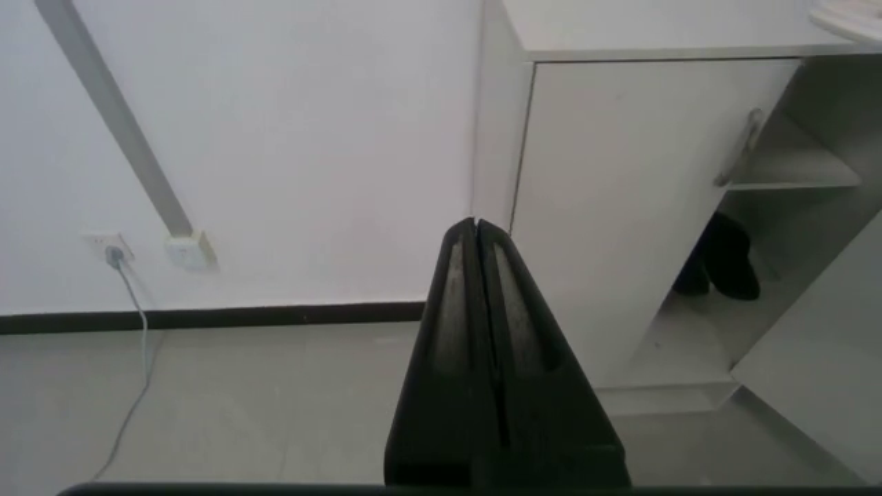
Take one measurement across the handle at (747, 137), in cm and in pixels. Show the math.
Actual span ≈ 8.2 cm
Endpoints: (722, 186), (762, 110)
Span in the image = √((762 - 722)² + (186 - 110)²) = 86 px
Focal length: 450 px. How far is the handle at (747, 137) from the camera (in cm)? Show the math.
Depth = focal length · actual span / span in the image = 450 · 8.2 / 86 = 42.9 cm
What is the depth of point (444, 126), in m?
0.69
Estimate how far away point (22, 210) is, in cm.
78.0
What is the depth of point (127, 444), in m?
0.86
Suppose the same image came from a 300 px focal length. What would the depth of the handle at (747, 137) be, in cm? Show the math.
Depth = focal length · actual span / span in the image = 300 · 8.2 / 86 = 28.6 cm
